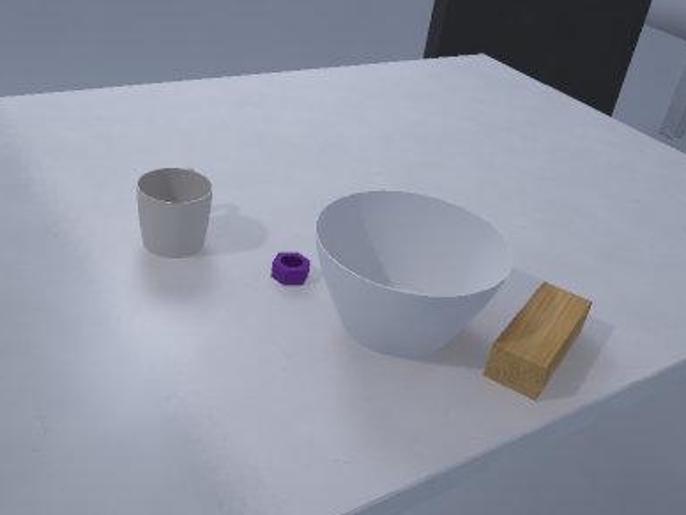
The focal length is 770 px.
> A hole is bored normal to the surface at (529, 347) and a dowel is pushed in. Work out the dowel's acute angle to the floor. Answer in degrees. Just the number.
89
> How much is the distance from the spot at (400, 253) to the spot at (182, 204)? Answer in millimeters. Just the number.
207
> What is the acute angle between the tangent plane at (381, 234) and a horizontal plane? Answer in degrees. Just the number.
68
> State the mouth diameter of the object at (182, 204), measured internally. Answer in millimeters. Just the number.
68
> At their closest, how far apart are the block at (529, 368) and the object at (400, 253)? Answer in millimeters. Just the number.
25
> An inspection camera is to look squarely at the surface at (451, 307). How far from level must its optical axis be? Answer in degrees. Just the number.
14
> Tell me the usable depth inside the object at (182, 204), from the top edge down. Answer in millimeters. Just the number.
61
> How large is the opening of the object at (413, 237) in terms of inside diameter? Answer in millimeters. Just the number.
165
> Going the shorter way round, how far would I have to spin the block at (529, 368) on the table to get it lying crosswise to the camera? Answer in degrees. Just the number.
58
